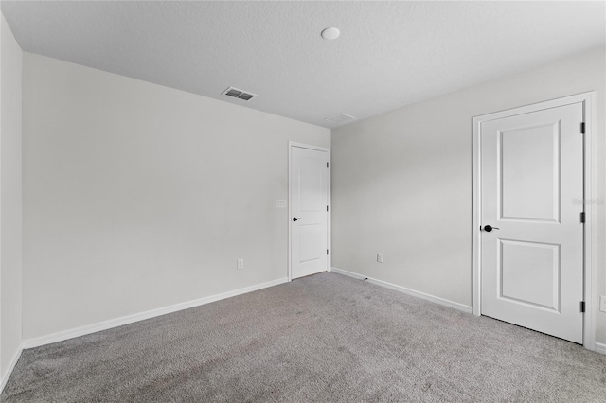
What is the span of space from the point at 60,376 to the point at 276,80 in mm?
3006

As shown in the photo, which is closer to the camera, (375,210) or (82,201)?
(82,201)

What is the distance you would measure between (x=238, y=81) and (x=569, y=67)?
10.0 feet

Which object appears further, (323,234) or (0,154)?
(323,234)

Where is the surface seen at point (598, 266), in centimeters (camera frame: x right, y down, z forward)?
(243, 53, 209)

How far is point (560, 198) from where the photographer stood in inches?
89.1

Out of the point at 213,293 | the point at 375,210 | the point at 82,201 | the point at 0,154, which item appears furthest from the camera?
the point at 375,210

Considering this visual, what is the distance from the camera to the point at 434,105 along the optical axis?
10.2 feet

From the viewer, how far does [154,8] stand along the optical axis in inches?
65.9

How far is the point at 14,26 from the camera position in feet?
5.97

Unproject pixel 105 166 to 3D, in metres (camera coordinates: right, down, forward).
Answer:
(-1.91, -0.34, 2.47)

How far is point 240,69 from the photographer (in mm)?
2439

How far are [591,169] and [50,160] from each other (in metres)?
4.58

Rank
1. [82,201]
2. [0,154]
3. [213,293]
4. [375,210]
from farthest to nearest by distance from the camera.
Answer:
[375,210] → [213,293] → [82,201] → [0,154]

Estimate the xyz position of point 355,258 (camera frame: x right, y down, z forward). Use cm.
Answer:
(84, 91, 407)

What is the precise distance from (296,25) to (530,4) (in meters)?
1.52

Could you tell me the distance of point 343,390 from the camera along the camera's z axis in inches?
65.3

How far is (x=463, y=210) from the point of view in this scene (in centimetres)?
288

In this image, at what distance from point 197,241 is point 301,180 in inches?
71.4

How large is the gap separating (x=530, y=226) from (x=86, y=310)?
4.25 m

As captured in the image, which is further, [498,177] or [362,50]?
[498,177]

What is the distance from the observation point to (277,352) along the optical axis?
2.08 metres

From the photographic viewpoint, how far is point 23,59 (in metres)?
2.12
